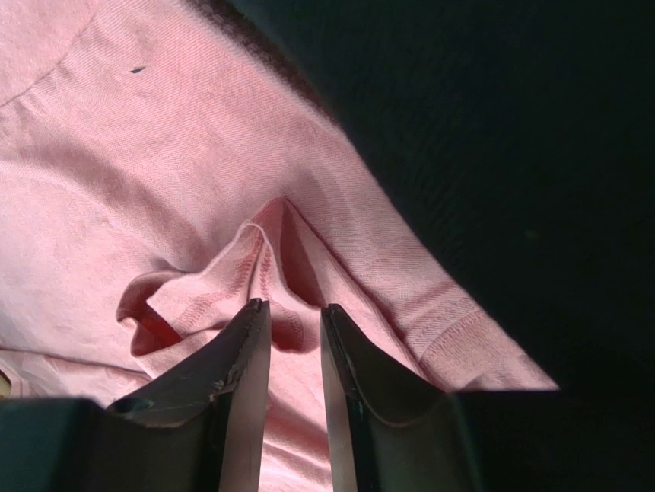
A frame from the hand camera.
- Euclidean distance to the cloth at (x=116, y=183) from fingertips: 11.0 cm.
